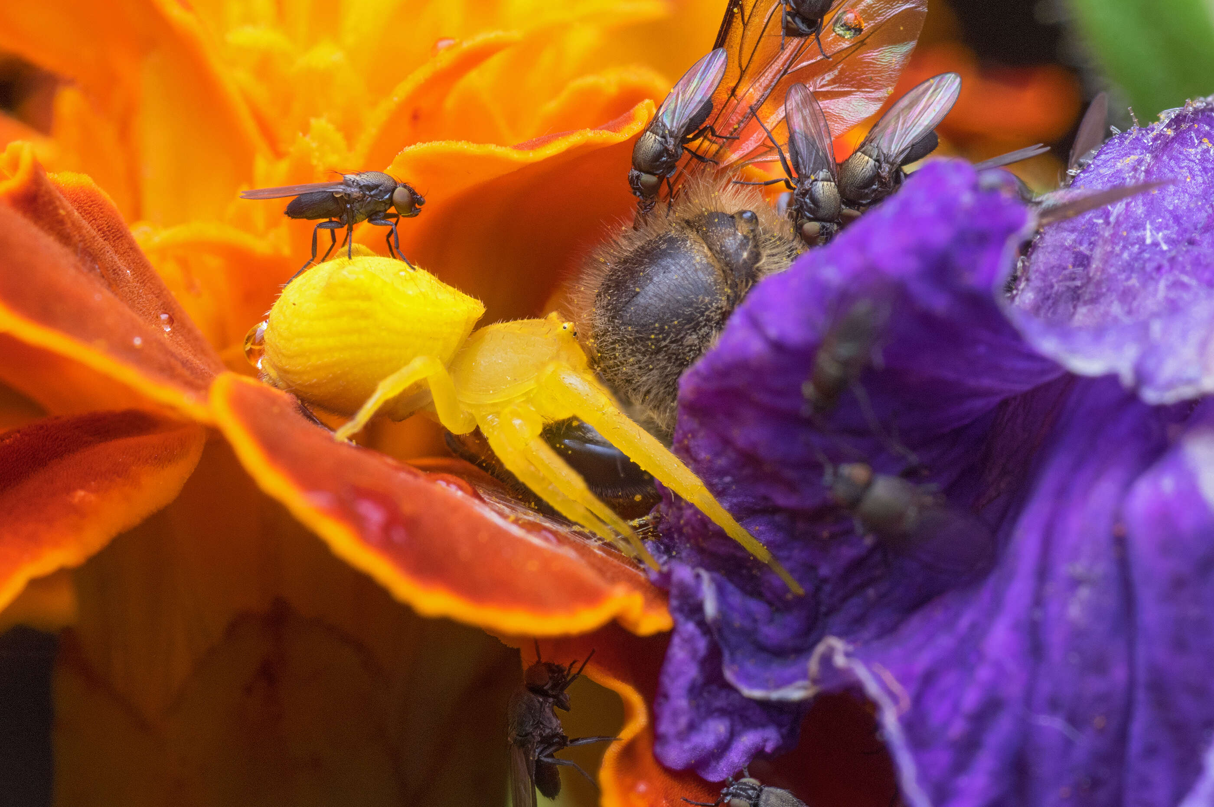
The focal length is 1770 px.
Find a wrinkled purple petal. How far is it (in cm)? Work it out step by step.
Location: (903, 395)
Edges: (675, 763), (971, 171)
Apparent span = sqrt((971 - 675)^2 + (763 - 171)^2) = 662 px
Real span: about 1.3 cm
Distance from the camera = focal length * real span / apparent span = 1770 * 1.3 / 662 = 3.5 cm
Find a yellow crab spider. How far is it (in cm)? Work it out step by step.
Location: (461, 382)
Edges: (282, 295), (801, 591)
Apparent span = sqrt((801 - 282)^2 + (591 - 295)^2) = 597 px
Real span: about 1.4 cm
Distance from the camera = focal length * real span / apparent span = 1770 * 1.4 / 597 = 4.2 cm
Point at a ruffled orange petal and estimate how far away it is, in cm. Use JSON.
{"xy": [430, 530], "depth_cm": 3.3}
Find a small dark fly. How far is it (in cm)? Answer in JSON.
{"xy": [350, 205], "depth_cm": 4.1}
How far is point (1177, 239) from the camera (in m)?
0.038
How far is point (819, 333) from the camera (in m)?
0.032
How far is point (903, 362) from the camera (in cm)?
3.3
